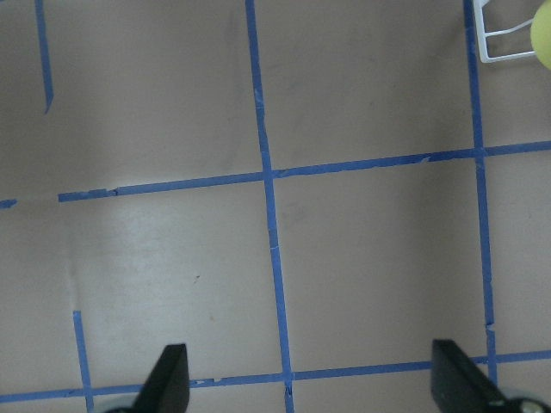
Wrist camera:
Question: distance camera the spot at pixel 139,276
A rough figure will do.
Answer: 48 cm

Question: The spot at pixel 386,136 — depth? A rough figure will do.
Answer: 45 cm

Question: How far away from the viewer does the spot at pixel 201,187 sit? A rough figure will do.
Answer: 47 cm

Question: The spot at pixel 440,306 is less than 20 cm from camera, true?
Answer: no

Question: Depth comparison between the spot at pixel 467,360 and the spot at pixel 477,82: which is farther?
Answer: the spot at pixel 477,82

